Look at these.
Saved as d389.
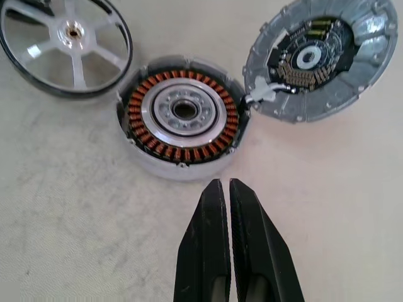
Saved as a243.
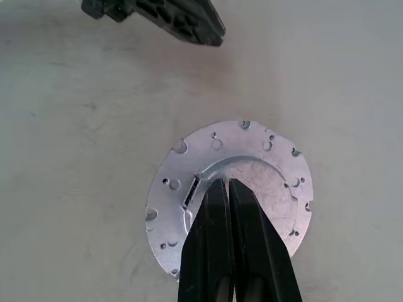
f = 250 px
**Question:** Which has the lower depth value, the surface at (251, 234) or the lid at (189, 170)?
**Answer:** surface at (251, 234)

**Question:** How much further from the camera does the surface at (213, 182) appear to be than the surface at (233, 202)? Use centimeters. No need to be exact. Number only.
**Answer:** 2

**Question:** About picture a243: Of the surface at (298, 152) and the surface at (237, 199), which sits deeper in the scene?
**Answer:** surface at (298, 152)

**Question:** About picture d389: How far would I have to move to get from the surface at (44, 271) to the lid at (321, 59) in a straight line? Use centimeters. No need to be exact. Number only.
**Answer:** 20

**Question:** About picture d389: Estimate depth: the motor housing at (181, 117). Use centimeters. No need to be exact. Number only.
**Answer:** 17

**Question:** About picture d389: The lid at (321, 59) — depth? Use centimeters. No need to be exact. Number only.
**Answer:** 15

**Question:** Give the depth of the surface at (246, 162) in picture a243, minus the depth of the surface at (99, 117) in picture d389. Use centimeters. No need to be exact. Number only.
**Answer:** -7

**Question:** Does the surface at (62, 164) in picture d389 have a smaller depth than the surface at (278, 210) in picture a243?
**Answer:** nope

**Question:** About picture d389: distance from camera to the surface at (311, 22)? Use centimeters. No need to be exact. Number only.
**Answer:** 16

